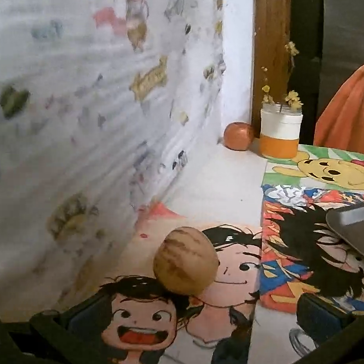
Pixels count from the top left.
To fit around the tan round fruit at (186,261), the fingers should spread 2in.
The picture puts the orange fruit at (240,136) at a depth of 22in.
